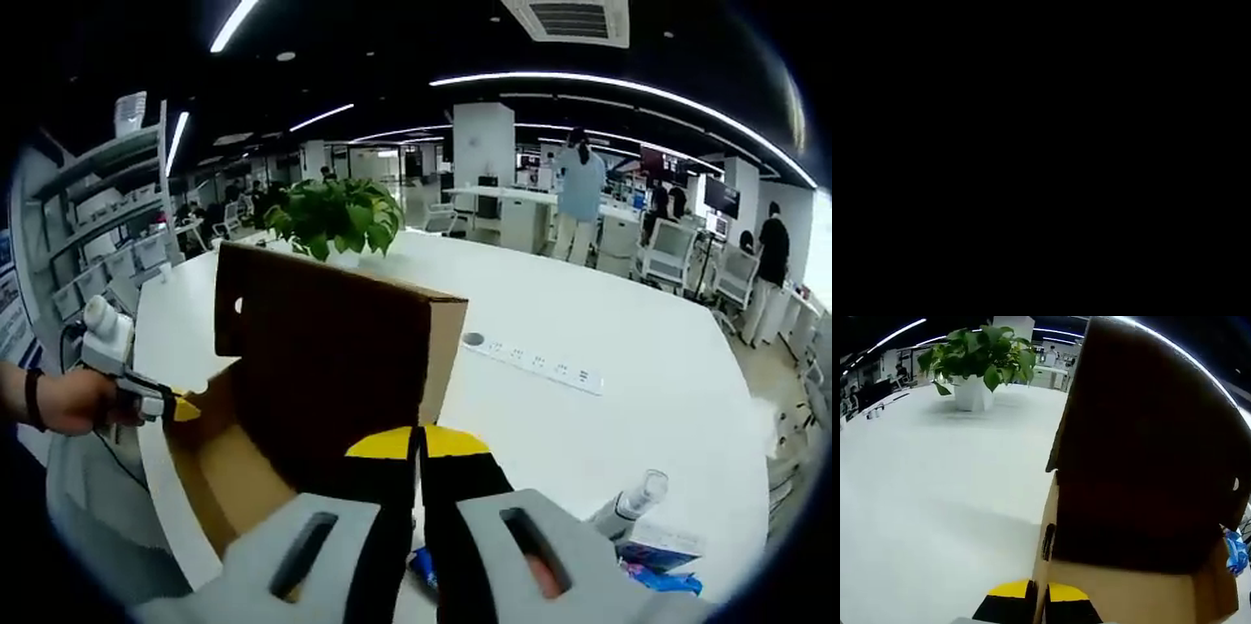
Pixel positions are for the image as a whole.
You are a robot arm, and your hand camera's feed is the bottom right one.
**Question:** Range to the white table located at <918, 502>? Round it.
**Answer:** around 20 cm

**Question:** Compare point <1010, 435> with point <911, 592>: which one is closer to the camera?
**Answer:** point <911, 592>

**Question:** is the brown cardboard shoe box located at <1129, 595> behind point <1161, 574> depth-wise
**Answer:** no

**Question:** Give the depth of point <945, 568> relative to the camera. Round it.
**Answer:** around 14 cm

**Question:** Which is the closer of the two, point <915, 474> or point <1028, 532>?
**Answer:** point <1028, 532>

